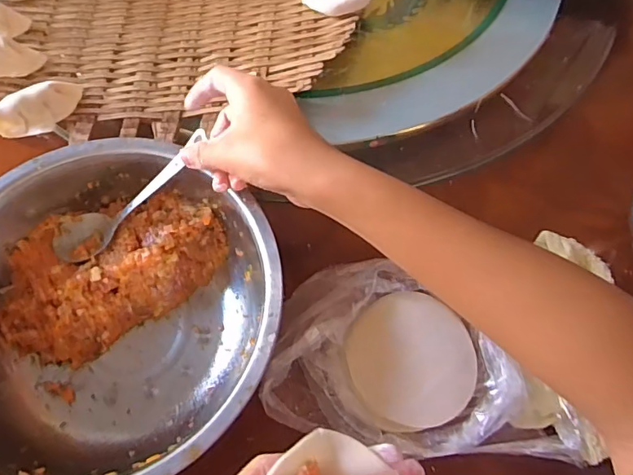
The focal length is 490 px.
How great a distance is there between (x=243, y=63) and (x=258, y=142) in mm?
178

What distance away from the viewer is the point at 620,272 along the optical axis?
1.372 ft

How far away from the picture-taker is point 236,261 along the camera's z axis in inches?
15.21

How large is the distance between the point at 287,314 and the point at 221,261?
8.2 centimetres

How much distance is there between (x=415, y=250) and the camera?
10.90 inches

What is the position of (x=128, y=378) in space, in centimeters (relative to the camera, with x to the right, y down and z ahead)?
(-14.1, 10.5, 36.4)

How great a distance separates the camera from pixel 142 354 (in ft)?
1.22

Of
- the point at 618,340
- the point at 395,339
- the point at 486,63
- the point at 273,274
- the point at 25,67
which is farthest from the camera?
the point at 486,63

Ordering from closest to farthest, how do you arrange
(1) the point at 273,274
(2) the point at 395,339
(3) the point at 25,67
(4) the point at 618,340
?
(4) the point at 618,340, (1) the point at 273,274, (2) the point at 395,339, (3) the point at 25,67

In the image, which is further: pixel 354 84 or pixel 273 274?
pixel 354 84

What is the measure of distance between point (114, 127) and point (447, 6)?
1.121 feet

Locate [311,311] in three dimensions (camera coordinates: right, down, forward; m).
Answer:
(-0.004, 0.052, 0.347)

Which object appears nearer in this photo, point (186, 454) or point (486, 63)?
point (186, 454)

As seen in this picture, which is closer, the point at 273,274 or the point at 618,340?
the point at 618,340

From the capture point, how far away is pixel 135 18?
45.9 cm

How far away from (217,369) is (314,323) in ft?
0.28

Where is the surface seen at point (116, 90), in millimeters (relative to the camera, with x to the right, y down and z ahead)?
(-173, -126, 411)

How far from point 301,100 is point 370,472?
0.994 ft

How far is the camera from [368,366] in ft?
1.13

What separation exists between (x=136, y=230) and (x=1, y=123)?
13.5cm

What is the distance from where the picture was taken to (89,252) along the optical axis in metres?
0.36

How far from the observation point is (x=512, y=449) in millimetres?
327

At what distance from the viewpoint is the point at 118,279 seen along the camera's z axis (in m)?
0.36
